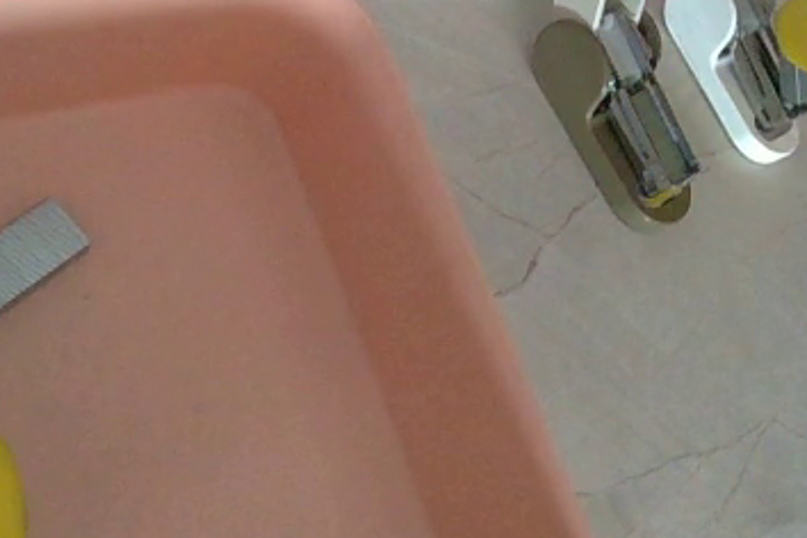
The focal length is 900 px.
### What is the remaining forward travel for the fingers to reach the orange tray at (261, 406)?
7.6 centimeters

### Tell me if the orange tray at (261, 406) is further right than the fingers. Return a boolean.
false

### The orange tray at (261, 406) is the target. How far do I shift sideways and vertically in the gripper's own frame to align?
3.2 centimeters left and 5.8 centimeters down

